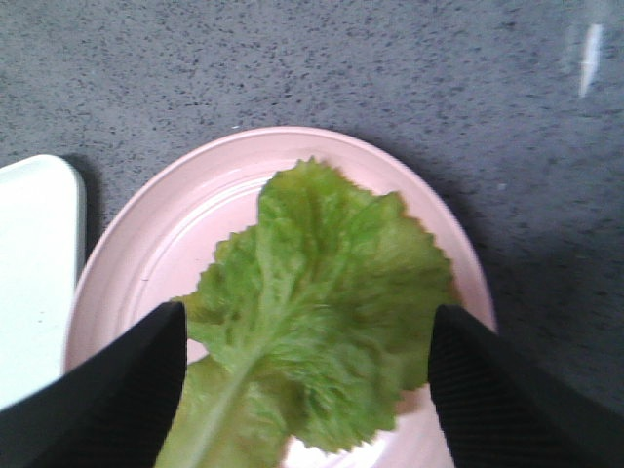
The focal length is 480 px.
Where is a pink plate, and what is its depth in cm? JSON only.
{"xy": [128, 264], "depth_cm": 24.7}
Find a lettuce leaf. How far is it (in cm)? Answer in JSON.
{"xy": [322, 293], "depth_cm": 20.9}
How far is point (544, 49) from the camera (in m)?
0.224
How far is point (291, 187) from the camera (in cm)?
22.2
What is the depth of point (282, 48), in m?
0.274
